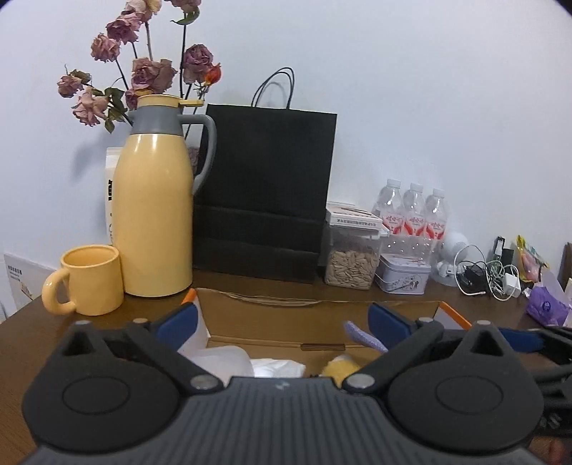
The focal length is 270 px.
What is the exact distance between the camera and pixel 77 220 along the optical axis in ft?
2.02

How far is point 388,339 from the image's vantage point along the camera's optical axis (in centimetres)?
11.3

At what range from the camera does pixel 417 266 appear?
49.7 centimetres

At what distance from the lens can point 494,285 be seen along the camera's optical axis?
535 mm

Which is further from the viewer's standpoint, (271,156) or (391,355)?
(271,156)

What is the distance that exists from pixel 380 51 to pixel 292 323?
627 mm

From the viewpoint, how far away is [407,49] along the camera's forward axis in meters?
0.49

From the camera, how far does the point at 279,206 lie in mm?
490

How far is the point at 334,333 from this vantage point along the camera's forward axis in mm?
315

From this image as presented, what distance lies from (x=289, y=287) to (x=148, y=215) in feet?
0.91

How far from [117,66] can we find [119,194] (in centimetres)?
48.4

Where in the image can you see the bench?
(36, 333)

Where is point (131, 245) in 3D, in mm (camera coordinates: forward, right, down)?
(349, -226, 10)

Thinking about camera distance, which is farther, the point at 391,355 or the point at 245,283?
the point at 245,283

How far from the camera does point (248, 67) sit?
519 millimetres

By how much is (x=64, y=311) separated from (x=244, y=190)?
371mm

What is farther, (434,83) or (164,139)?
(434,83)

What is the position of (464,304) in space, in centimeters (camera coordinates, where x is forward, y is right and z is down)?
(47.0, 39.1, 14.3)
